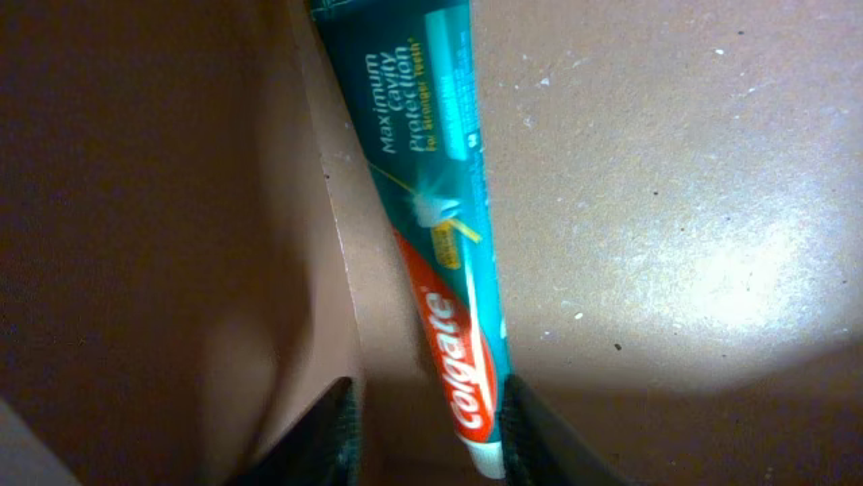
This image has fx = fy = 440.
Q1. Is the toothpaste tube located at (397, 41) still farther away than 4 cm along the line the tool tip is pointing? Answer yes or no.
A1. No

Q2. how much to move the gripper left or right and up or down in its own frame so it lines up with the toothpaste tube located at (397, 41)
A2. 0.6 cm to the left / 7.0 cm up

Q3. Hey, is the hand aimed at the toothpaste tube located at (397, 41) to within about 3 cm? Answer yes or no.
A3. No

